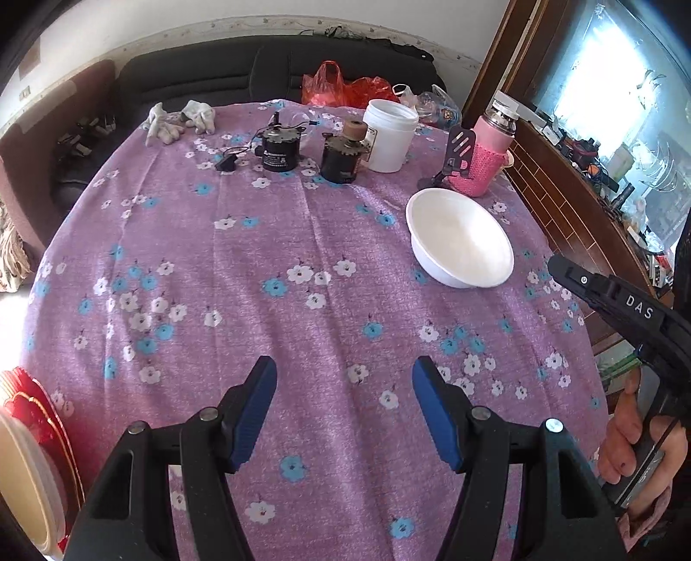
[request] Along the viewing direction, how far away is the spot at pixel (354, 240) (cm)?
[reply] 31.8
[request] How far does the camera sit from the spot at pixel (172, 248) (cm)?
[reply] 26.2
[request] Estimate how far from the lens the spot at pixel (347, 160) is. In cm, please.
[reply] 33.8
